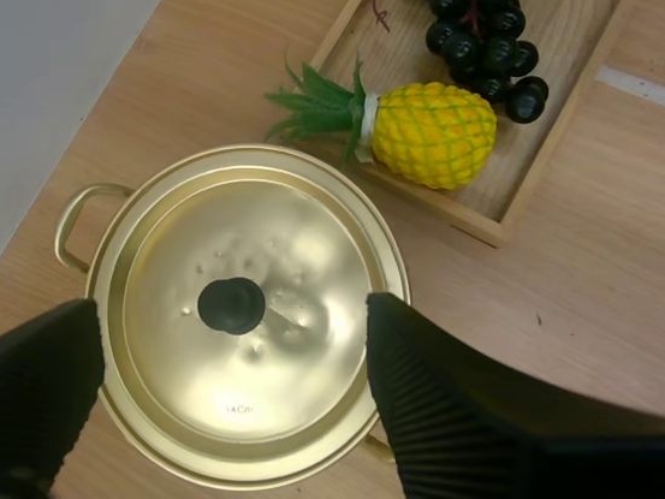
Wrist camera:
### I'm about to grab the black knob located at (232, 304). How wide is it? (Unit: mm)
Close to 33 mm.

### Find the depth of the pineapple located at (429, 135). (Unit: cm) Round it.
24 cm.

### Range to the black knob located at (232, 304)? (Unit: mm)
About 213 mm.

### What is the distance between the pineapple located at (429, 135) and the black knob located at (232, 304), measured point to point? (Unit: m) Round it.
The distance is about 0.13 m.

